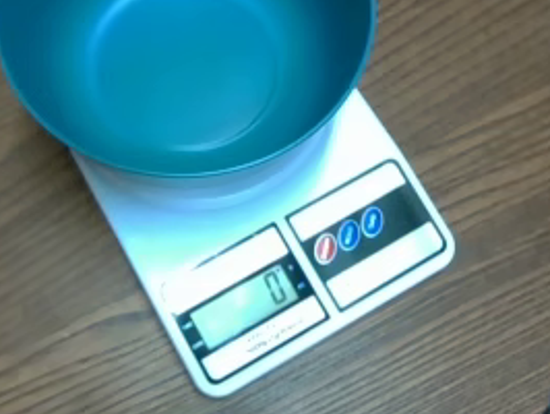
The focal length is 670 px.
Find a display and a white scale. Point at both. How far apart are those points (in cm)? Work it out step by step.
Display: pixel (261, 297), depth ≈ 33.6 cm
White scale: pixel (280, 247), depth ≈ 34.2 cm
Gap across the image ≈ 2.6 cm
Depth gap = 34.2 - 33.6 = 0.6 cm
Total distance = √(gap across the image² + depth gap²) = √(2.6² + 0.6²) = 2.7 cm
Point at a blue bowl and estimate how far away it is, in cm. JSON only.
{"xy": [187, 3], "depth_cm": 36.1}
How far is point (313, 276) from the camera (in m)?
0.34
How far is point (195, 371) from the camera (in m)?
0.33
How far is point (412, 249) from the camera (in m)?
0.35
